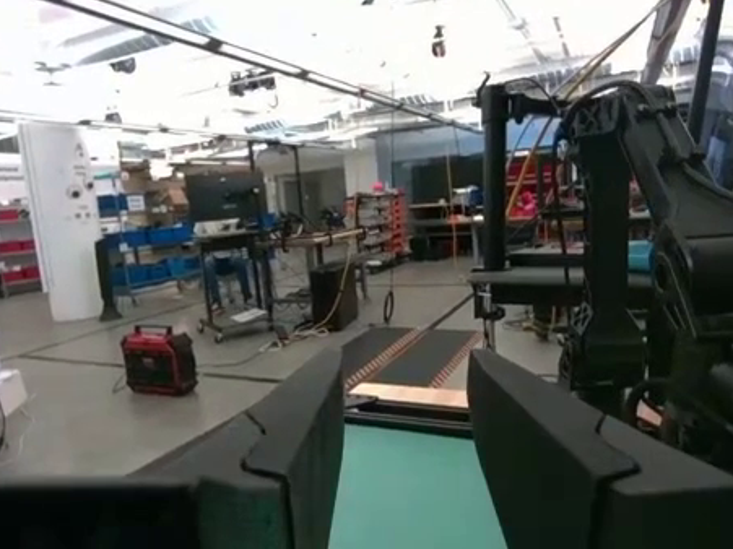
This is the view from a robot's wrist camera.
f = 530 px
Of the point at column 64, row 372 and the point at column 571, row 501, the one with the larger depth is the point at column 64, row 372.
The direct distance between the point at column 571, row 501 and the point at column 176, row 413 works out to 3.2 m.
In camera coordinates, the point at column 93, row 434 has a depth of 2.7 m.
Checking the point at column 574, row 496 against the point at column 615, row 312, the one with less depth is the point at column 574, row 496.
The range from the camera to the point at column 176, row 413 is 2.9 m.
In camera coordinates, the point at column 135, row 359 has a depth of 3.3 m.
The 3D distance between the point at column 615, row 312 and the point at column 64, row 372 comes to 4.1 m.
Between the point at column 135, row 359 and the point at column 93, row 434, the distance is 0.6 m.
